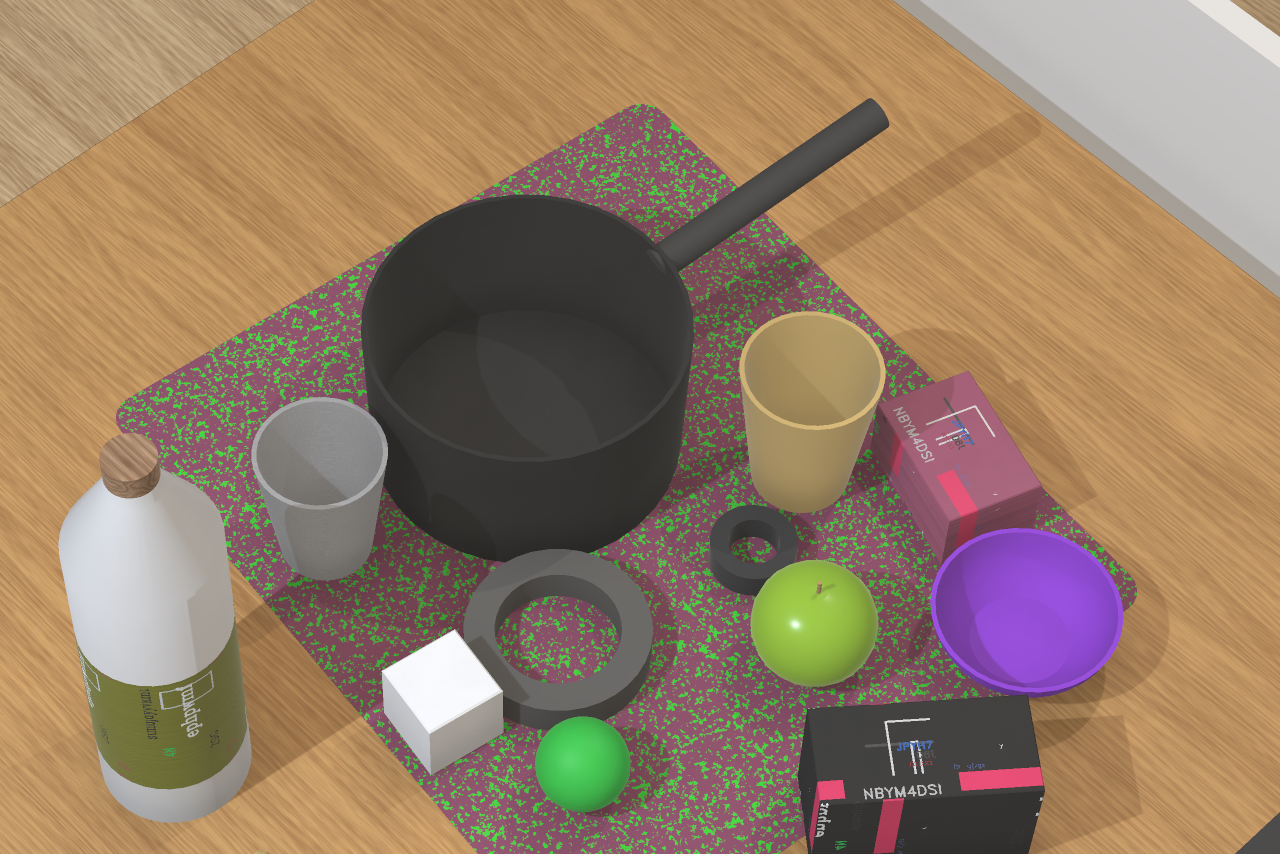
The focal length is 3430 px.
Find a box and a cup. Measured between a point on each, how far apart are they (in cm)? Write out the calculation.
Box: pixel (921, 777), depth ≈ 192.7 cm
Cup: pixel (813, 391), depth ≈ 212.3 cm
Offset in the image plane ≈ 22.5 cm
Depth offset = 212.3 - 192.7 = 19.6 cm
Total distance = sqrt(offset in the image plane^2 + depth offset^2) = sqrt(22.5^2 + 19.6^2) = 29.8 cm
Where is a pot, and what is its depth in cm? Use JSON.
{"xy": [548, 358], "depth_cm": 217.9}
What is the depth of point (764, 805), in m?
2.004
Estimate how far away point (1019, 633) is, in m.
2.072
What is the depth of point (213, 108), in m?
2.294
